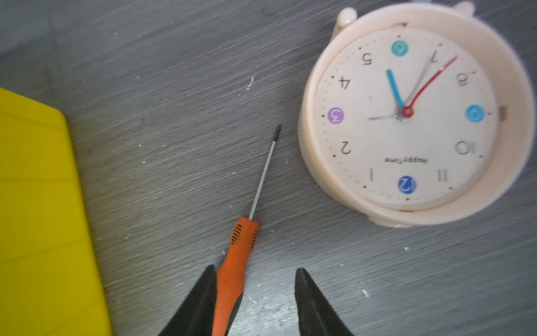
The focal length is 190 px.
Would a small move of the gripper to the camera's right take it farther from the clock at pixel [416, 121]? No
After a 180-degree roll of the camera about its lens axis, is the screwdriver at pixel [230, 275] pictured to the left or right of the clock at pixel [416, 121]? Right
